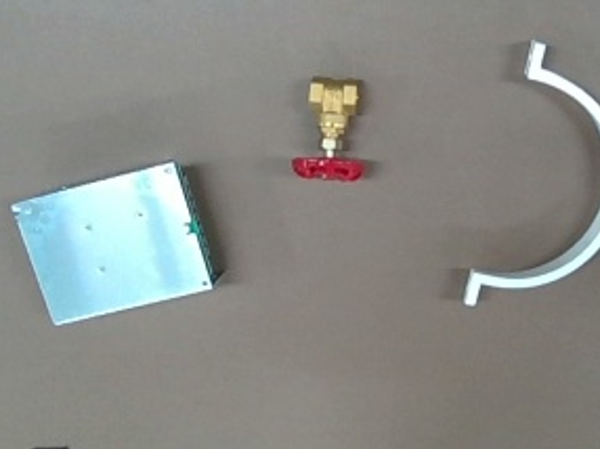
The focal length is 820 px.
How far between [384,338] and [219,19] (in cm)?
27.6

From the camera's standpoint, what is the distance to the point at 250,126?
2.028 feet

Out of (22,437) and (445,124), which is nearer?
(445,124)

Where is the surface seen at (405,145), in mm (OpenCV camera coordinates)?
(80, -59, 605)

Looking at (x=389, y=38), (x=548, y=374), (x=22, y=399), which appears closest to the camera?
(x=389, y=38)

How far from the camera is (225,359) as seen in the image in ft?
2.189

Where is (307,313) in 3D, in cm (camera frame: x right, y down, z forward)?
(0.7, 7.0, 64.8)

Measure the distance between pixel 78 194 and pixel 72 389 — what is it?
7.09 inches

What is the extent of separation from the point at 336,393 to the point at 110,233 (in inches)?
8.60

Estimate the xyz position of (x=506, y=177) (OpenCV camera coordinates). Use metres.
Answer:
(0.155, -0.036, 0.600)

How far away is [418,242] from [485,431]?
0.546ft

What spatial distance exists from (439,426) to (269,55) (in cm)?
32.3

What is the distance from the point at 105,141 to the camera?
63.7 centimetres

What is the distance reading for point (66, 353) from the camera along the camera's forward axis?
68.5 cm

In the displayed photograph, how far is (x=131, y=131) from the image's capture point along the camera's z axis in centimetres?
63.2

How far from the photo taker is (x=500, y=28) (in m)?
0.574

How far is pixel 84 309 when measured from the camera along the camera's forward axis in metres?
0.631

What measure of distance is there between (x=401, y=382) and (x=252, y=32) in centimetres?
29.7

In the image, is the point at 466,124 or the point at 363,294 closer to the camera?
the point at 466,124

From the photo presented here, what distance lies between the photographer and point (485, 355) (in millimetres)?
637

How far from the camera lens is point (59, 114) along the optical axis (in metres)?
0.636

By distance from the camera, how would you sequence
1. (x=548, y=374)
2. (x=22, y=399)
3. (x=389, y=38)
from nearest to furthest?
(x=389, y=38) < (x=548, y=374) < (x=22, y=399)

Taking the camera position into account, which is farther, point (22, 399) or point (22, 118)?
point (22, 399)
